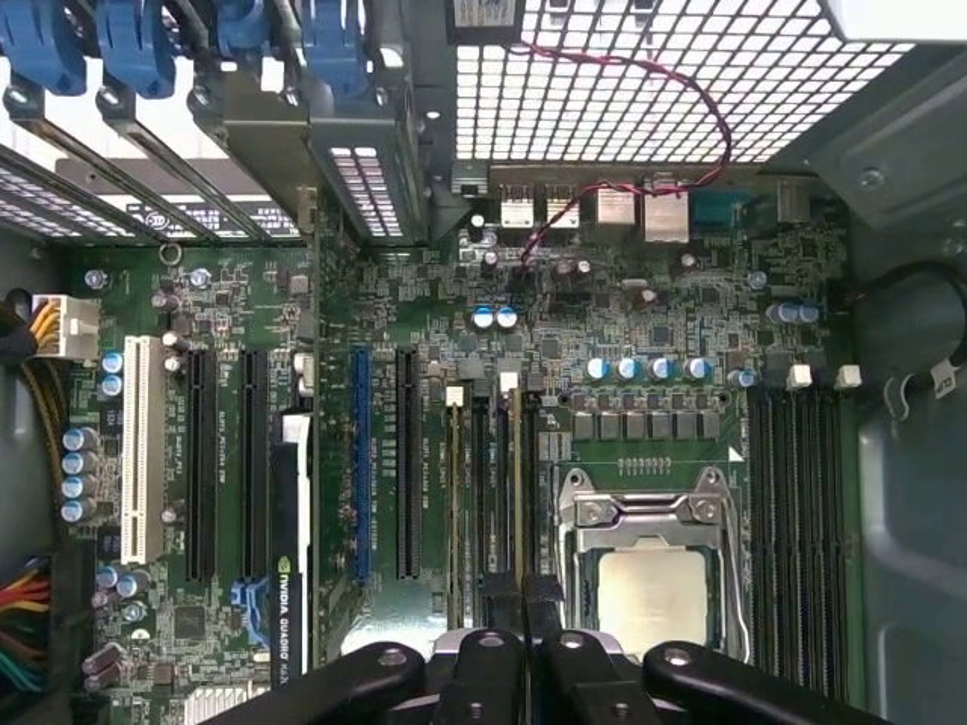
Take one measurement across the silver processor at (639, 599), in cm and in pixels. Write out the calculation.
True span ~ 4.3 cm
Edge pixels: (597, 599), (706, 599)
Span in the image = 706 - 597 = 109 px
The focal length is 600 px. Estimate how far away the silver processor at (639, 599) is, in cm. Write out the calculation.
Distance = focal length * true span / span in the image = 600 * 4.3 / 109 = 23.7 cm
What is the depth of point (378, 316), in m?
0.244
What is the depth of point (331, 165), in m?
0.159
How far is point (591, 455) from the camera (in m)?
0.244
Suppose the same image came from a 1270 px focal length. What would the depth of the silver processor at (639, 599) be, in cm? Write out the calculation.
Distance = focal length * true span / span in the image = 1270 * 4.3 / 109 = 50.1 cm
